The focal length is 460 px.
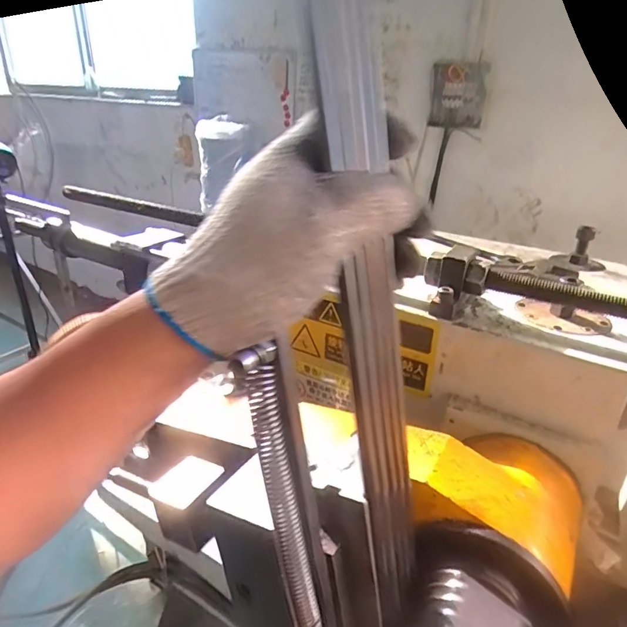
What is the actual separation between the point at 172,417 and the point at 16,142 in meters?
2.258

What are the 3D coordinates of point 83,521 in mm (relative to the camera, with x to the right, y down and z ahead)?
(-867, 781, 1725)

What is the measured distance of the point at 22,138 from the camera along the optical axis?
211.6 centimetres

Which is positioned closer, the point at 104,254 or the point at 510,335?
the point at 510,335

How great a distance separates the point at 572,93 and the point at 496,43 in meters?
0.301

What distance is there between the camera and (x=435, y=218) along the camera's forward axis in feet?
5.988

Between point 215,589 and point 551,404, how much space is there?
0.972 meters

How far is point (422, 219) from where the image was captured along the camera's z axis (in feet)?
0.854

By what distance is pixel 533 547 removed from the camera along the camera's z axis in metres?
0.368

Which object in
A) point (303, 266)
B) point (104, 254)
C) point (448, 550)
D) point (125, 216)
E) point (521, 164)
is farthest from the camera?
point (521, 164)

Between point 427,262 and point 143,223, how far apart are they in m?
0.492

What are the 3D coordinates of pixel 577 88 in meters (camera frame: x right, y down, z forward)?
(0.823, -0.703, 1.431)

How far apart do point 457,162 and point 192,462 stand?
1.548 meters

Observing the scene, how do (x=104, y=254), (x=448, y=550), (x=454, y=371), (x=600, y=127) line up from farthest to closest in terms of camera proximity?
(x=600, y=127), (x=104, y=254), (x=454, y=371), (x=448, y=550)

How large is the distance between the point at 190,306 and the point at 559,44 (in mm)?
1690

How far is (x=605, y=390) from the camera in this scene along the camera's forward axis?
41.7 cm

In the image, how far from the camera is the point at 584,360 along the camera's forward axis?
421 millimetres

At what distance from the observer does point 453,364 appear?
0.492 meters

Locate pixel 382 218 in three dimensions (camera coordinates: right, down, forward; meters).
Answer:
(0.032, -0.044, 0.214)

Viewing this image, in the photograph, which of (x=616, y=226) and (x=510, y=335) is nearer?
(x=510, y=335)

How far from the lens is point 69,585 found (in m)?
1.576

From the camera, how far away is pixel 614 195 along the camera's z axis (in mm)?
1458

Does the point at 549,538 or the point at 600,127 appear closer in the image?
the point at 549,538
